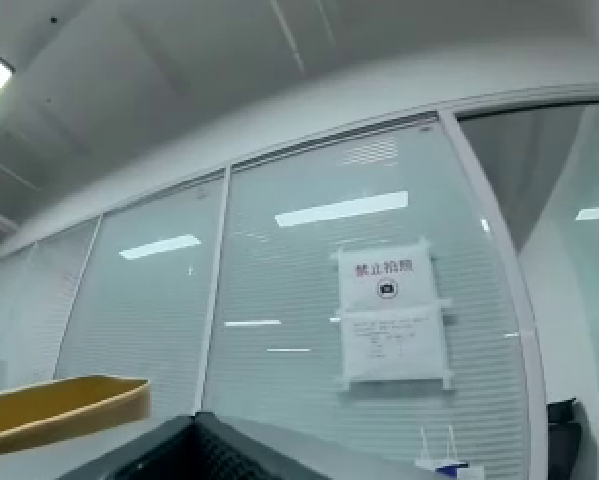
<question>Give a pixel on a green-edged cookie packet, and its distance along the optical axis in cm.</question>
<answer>I can't tell, because I don't see any green-edged cookie packet.</answer>
<question>Please estimate how far the spot at pixel <201, 276> lies from the spot at pixel <412, 379>. (in cm)</question>
<answer>The spot at pixel <201, 276> and the spot at pixel <412, 379> are 93.6cm apart.</answer>
